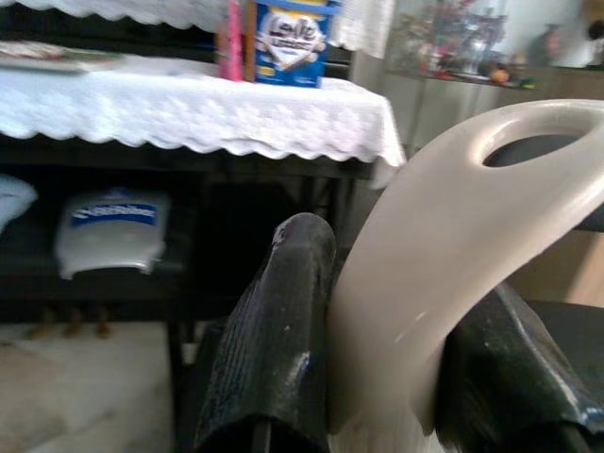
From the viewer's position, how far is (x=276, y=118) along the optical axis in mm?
628

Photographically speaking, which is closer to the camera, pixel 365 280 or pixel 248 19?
pixel 365 280

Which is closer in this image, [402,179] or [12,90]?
[402,179]

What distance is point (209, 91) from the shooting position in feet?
1.971

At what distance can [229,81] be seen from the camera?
62.6cm

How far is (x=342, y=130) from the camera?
0.658 m

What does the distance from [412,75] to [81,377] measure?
114.0 centimetres

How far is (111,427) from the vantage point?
0.826m

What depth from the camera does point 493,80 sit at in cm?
103.5

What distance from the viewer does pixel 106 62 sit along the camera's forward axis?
0.647m

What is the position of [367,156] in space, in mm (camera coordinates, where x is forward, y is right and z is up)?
(673, 108, 119)

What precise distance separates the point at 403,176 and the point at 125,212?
70.7cm

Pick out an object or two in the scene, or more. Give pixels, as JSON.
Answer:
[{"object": "dustpan handle", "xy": [443, 274]}]

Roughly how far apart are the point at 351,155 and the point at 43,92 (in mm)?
488

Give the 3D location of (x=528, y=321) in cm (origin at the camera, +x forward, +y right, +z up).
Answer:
(5.9, 3.4, -1.5)

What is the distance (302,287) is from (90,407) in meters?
1.018

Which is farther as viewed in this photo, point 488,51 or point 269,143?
point 488,51

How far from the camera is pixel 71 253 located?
610 millimetres
